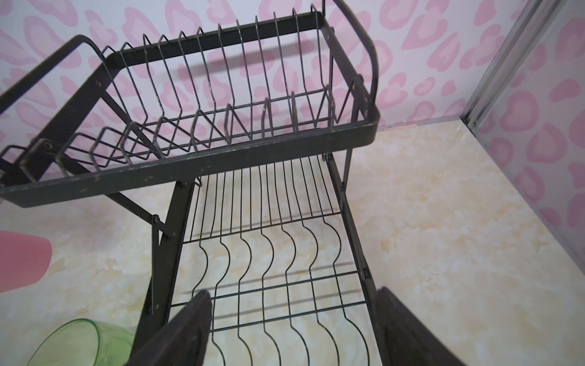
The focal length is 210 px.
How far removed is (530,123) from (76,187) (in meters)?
0.64

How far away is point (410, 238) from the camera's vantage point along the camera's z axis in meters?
0.33

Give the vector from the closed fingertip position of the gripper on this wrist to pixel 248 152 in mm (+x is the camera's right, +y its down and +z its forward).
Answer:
(-27, -70, 42)

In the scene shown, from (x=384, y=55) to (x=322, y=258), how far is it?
0.36m

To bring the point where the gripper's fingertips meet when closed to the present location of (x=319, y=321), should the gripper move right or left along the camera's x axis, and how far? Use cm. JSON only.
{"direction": "right", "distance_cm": 3.8}

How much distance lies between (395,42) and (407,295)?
391mm

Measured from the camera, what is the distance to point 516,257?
0.964 ft

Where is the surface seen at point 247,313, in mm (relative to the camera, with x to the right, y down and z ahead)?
(-60, 169, 286)

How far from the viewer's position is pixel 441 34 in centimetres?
35.6

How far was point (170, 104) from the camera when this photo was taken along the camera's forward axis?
43.2 cm

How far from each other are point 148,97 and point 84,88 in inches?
9.13

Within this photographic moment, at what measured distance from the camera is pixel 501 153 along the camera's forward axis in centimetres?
43.4

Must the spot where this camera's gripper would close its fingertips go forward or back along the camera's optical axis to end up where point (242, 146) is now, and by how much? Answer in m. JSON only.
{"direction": "forward", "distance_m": 0.040}

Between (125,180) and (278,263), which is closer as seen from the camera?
(125,180)

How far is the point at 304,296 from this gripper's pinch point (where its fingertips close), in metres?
0.21

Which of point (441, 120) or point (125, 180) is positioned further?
point (441, 120)

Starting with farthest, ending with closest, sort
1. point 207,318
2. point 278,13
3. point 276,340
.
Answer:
point 278,13, point 276,340, point 207,318

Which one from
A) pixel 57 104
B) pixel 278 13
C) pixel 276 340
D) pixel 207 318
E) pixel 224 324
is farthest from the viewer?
pixel 57 104

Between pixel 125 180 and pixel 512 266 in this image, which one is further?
pixel 512 266

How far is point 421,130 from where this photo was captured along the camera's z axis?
0.45 metres

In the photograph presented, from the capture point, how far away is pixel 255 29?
25.5 centimetres

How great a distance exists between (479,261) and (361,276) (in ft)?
0.61

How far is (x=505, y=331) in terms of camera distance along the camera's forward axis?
252 millimetres

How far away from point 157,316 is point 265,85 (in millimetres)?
399

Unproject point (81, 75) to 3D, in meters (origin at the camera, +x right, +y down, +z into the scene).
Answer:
(-0.392, -0.191, 0.383)

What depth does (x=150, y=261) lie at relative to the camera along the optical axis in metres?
0.37

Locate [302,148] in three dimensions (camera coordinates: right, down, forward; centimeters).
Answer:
(0.8, -2.2, 13.8)
